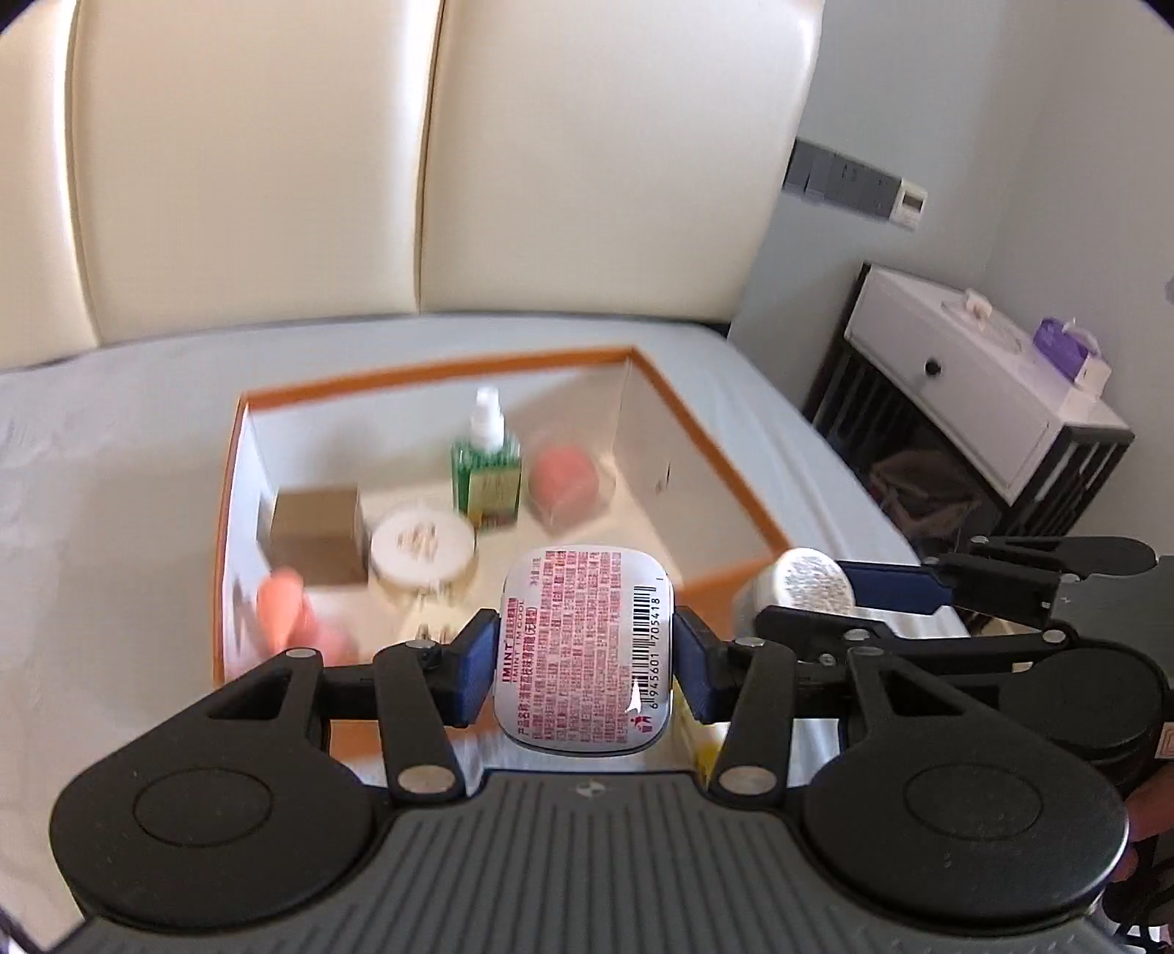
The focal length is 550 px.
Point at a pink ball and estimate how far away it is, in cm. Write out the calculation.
Pixel: (562, 478)
Edge pixels: (566, 443), (566, 529)
Size in the image = 529 - 443 = 86 px
Physical size ≈ 6.2 cm
Distance = focal length × physical size / size in the image = 550 × 6.2 / 86 = 39.7 cm
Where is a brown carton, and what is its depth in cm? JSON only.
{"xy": [320, 529], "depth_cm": 30.5}
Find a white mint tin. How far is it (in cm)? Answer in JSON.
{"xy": [584, 650], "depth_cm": 13.0}
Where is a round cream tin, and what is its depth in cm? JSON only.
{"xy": [423, 547], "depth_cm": 34.5}
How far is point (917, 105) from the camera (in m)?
0.619
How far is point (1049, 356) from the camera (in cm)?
70.5
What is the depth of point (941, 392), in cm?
69.3
